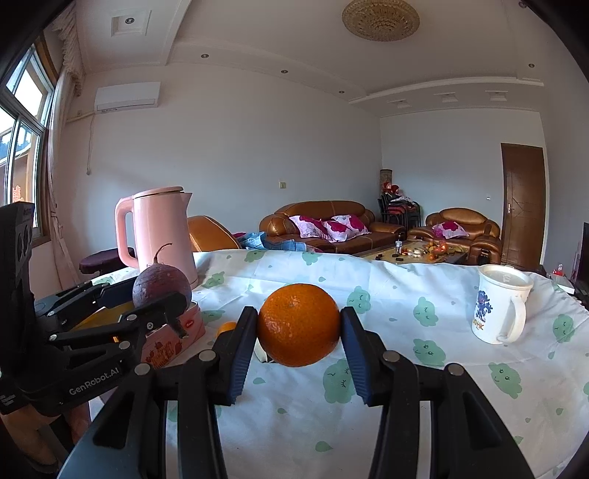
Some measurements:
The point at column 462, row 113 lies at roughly 2.7m from the camera.
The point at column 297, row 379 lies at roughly 0.2m from the camera.
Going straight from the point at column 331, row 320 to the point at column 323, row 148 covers 3.7m.
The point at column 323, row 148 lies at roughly 3.4m from the camera.
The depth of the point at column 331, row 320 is 0.1m.
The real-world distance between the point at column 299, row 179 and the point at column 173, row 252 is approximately 3.0m.
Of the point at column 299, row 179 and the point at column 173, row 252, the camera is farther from the point at column 299, row 179.
